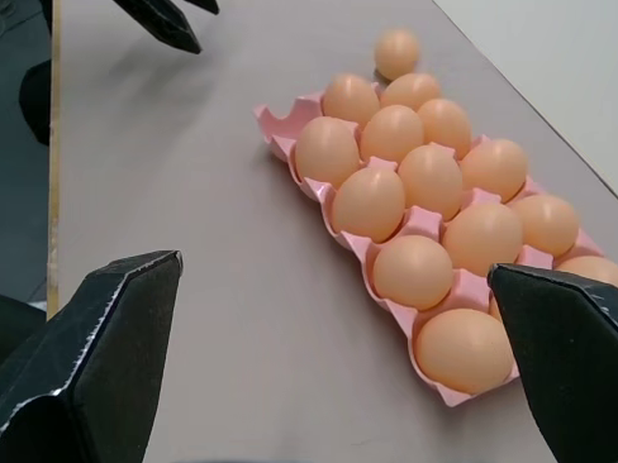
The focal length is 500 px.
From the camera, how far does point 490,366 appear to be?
21.9cm

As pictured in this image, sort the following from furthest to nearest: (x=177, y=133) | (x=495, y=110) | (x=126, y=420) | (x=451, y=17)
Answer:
1. (x=451, y=17)
2. (x=495, y=110)
3. (x=177, y=133)
4. (x=126, y=420)

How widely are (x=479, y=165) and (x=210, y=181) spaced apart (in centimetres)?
17.1

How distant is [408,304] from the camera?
24.7 cm

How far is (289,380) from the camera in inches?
9.53

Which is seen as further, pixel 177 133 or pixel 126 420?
pixel 177 133

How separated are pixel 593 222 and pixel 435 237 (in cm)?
13.9

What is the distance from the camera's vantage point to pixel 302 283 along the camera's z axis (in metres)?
0.283

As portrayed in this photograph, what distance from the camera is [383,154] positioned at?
0.314 m

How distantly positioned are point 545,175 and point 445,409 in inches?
8.31

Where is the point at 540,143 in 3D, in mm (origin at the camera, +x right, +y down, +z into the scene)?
(182, -69, 395)

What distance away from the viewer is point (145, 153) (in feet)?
1.127

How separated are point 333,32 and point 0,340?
407 mm

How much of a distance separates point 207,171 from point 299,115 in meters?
0.076

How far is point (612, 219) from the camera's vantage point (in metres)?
0.341

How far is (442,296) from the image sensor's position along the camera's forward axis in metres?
0.248

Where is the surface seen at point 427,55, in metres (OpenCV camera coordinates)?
(0.112, -0.167, 0.476)

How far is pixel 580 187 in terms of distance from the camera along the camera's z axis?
1.186ft

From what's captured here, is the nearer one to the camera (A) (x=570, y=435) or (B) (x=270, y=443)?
(A) (x=570, y=435)

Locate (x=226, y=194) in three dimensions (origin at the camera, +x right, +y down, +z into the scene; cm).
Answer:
(-5.3, -2.4, 32.5)

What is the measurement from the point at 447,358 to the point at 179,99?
0.283 meters

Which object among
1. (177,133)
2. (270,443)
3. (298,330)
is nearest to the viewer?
(270,443)

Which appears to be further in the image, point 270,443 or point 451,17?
point 451,17
